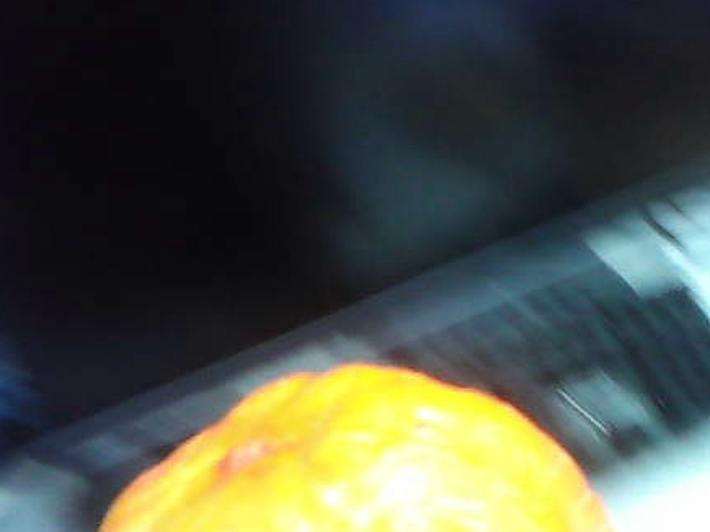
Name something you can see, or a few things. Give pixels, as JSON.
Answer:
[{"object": "glossy orange", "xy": [374, 523]}]

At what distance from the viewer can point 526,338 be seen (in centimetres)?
49.2

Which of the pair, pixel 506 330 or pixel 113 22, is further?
pixel 506 330

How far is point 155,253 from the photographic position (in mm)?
272

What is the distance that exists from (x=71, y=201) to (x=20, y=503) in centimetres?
29.2

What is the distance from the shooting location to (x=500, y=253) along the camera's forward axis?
15.87 inches

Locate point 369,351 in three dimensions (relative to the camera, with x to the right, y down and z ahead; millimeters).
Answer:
(10, 56, 485)

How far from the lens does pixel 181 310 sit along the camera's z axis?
0.990 ft

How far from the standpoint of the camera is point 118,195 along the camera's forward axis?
247 millimetres

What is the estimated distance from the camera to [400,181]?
323 mm

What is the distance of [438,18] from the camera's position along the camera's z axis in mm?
270

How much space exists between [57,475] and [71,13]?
331 mm

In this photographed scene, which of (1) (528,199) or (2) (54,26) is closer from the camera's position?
(2) (54,26)

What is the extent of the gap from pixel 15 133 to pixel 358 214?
0.462 ft

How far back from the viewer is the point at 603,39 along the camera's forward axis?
322mm

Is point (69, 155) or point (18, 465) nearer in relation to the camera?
point (69, 155)

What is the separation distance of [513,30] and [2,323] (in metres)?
0.21

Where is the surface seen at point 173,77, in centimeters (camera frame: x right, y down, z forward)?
(-5.3, -5.6, 22.8)
